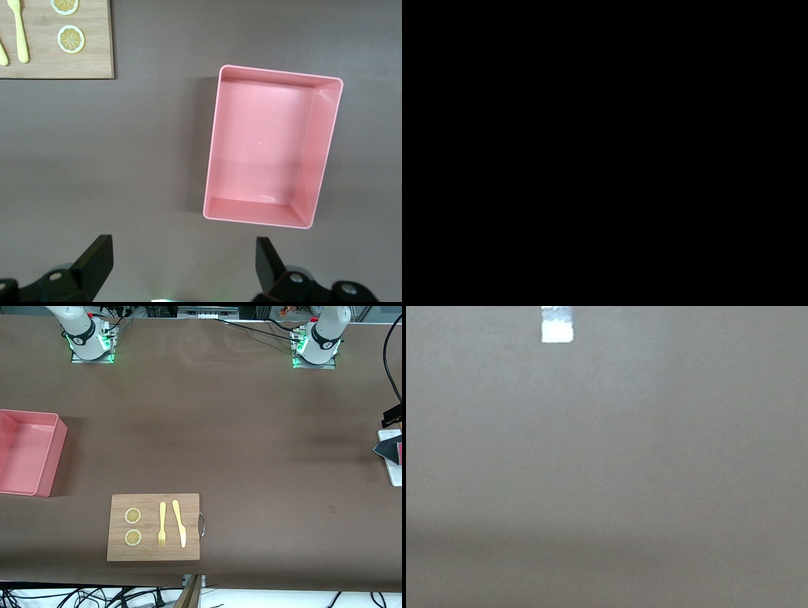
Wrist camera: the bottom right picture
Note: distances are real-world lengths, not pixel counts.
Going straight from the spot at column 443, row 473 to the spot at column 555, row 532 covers eleven centimetres.
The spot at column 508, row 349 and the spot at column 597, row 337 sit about eight centimetres from each other.
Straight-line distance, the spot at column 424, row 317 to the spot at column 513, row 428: twelve centimetres.
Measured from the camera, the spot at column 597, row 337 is fifty-two centimetres away.
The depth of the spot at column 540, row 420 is fifty-two centimetres.
